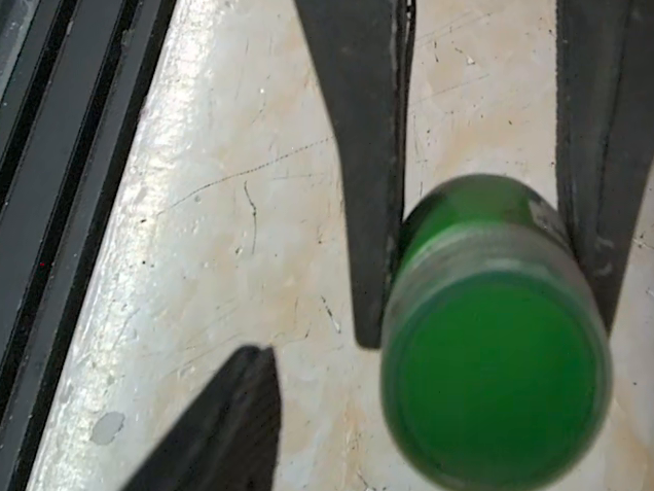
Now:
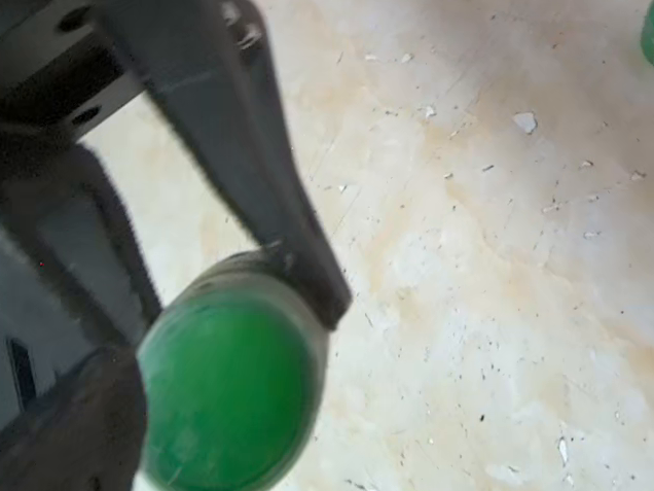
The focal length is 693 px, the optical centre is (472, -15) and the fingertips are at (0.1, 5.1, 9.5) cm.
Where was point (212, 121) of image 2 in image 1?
[649, 78]
